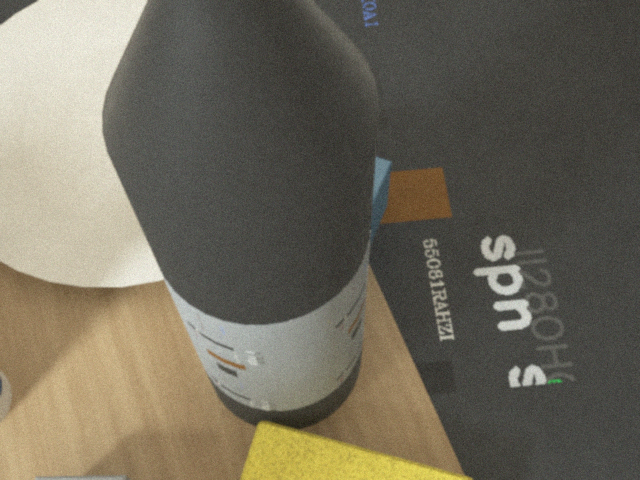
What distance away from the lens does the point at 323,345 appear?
347 millimetres

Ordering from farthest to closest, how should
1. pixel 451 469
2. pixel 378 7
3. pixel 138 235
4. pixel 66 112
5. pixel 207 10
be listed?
pixel 378 7
pixel 66 112
pixel 138 235
pixel 451 469
pixel 207 10

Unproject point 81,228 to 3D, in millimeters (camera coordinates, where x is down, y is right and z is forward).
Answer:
(-7, -145, 497)

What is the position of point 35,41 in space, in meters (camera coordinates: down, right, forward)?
(-0.137, -0.196, 0.562)

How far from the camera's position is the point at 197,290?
290 millimetres

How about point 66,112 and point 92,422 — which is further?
point 66,112

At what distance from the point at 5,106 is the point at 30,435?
0.22 meters

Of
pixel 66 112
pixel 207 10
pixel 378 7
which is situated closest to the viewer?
pixel 207 10

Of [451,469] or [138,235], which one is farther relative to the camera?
[138,235]

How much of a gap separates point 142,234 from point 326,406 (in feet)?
0.52

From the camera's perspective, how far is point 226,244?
0.25 meters

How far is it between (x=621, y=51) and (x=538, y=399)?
260 mm

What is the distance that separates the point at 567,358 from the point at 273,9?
1.048ft

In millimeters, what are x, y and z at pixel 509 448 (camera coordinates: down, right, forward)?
(112, 102, 438)

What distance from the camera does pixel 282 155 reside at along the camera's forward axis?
229mm

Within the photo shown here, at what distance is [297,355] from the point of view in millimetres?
343

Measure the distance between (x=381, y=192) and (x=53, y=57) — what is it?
0.843 ft

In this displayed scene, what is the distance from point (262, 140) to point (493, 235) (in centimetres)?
30.1

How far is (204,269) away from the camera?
269 mm

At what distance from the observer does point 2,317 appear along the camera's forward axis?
0.48 metres

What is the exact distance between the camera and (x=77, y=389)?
45.8cm

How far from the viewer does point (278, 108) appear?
221 mm

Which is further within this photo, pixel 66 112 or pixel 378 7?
pixel 378 7
